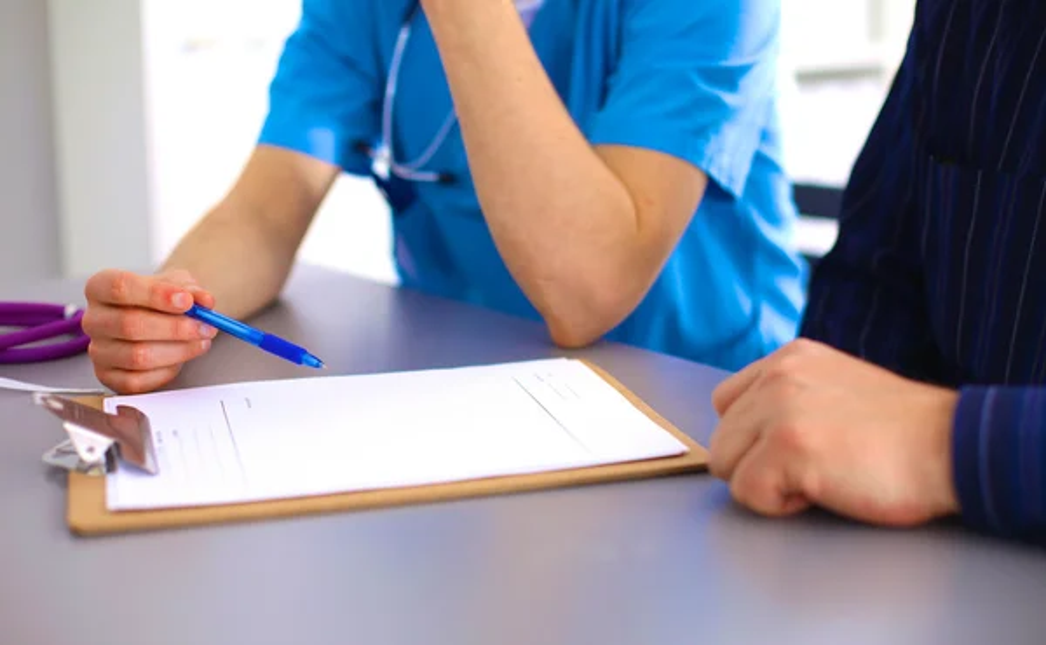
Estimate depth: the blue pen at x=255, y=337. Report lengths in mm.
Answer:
about 993mm
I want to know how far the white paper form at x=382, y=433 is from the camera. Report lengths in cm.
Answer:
about 90.0cm
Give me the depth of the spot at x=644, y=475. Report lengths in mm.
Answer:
about 862mm
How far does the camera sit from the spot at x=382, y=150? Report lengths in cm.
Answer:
about 145.6cm
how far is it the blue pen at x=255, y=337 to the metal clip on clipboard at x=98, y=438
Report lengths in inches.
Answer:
about 6.3in
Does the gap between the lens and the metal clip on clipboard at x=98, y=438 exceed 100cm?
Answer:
no
